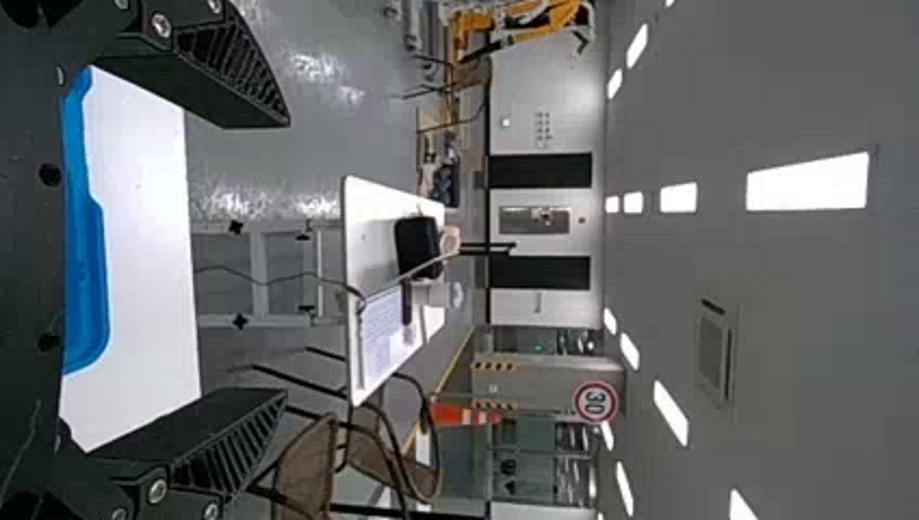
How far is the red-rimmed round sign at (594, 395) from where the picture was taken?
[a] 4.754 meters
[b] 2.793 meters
[a]
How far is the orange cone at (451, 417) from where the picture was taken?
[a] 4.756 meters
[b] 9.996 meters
[a]
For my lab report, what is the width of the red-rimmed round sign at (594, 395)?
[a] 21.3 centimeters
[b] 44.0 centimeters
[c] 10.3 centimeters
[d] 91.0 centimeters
[b]
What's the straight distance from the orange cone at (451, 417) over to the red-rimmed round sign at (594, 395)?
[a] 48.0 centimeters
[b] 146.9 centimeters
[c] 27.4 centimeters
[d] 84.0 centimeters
[b]
